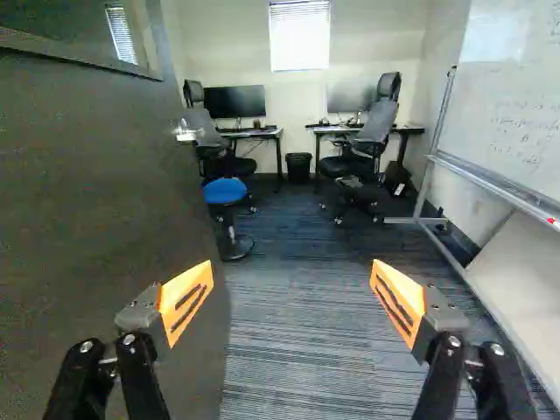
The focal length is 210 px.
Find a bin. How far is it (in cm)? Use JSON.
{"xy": [298, 162], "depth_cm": 292.8}
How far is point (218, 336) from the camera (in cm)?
93.5
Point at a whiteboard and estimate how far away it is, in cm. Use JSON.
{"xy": [502, 118], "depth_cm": 98.3}
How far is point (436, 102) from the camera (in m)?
2.109
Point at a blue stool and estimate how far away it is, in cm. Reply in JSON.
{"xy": [222, 192], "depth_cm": 140.9}
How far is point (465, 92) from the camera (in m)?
1.240
